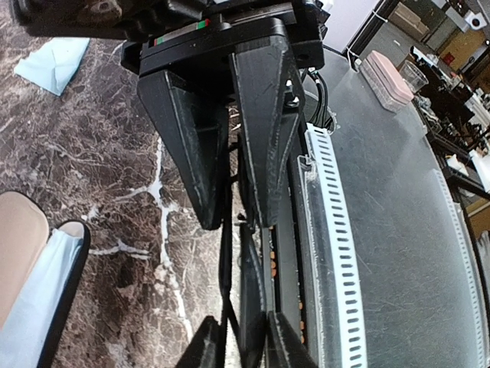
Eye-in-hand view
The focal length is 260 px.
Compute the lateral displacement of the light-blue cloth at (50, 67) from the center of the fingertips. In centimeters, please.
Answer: 26.9 centimeters left to line up with the light-blue cloth at (50, 67).
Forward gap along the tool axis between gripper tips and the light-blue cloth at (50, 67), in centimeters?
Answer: Looks like 25.8 centimeters.
